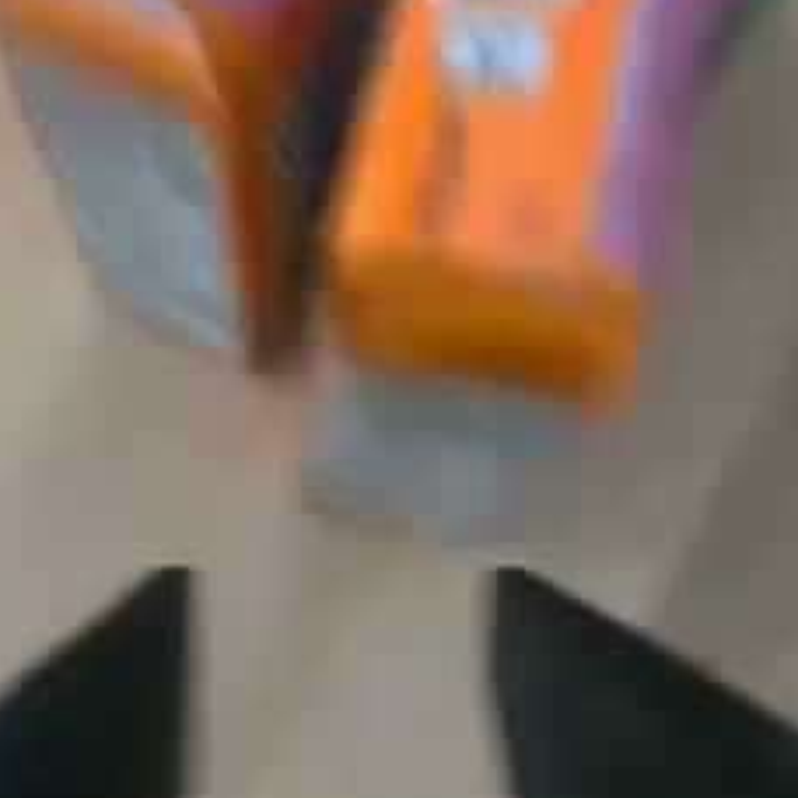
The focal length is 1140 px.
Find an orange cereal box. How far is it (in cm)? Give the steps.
Position in the image: (512, 187)
Edges: (353, 150), (666, 223)
Size in the image = sqrt((666 - 353)**2 + (223 - 150)**2) = 321 px
Physical size ~ 4.0 cm
Depth = focal length * physical size / size in the image = 1140 * 4.0 / 321 = 14.2 cm
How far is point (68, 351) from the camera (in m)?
0.269
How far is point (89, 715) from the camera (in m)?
0.072
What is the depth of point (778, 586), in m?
0.292
